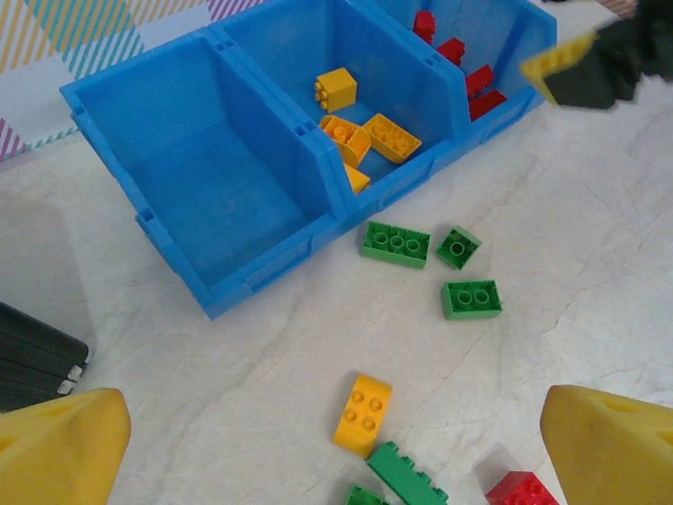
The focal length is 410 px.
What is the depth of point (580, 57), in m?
0.27
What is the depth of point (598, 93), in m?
0.28
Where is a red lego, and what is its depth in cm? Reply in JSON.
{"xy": [519, 488], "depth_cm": 29.8}
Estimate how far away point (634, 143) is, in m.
0.50
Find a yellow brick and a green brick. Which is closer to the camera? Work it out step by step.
Yellow brick: pixel (365, 409), depth ≈ 33.8 cm
Green brick: pixel (466, 300), depth ≈ 38.8 cm
Comparison: 33.8 < 38.8
Answer: yellow brick
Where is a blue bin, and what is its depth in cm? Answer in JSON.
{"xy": [202, 125], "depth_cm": 48.2}
